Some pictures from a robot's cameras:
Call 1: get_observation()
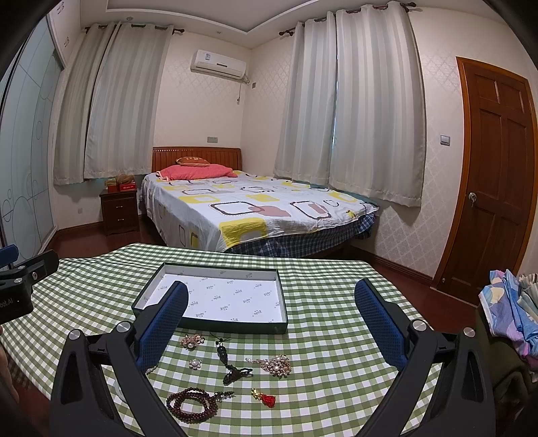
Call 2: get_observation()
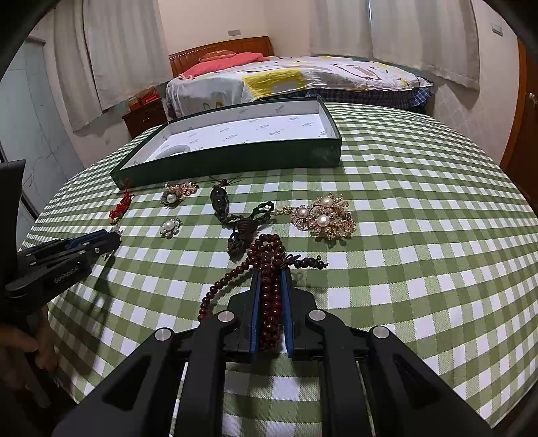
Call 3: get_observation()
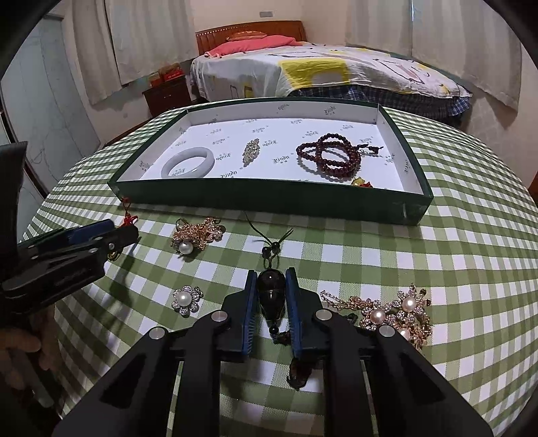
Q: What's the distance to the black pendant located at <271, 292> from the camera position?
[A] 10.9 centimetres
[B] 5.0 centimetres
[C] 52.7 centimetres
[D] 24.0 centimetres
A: A
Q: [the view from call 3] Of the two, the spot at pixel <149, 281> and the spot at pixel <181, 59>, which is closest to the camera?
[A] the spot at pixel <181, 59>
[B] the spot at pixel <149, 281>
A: B
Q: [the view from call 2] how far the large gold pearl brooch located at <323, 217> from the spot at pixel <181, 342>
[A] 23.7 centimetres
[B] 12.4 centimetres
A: B
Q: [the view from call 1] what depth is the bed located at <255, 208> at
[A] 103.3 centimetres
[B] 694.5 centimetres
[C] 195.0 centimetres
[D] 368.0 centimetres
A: A
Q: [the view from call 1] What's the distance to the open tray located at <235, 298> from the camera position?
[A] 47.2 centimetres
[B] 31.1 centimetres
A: A
